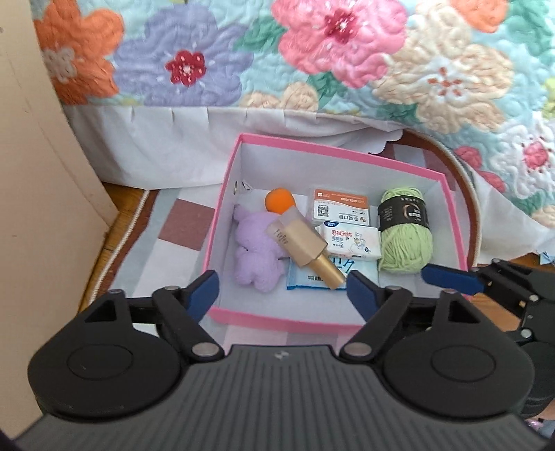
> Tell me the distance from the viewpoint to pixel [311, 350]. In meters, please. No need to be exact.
0.06 m or so.
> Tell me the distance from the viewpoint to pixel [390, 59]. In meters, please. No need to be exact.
0.22 m or so.
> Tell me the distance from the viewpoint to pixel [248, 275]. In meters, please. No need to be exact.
0.29 m or so.
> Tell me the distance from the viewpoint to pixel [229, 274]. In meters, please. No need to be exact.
0.31 m or so.
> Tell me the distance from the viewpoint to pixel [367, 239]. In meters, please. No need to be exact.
0.32 m or so.
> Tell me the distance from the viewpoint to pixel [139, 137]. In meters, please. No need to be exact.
0.29 m or so.
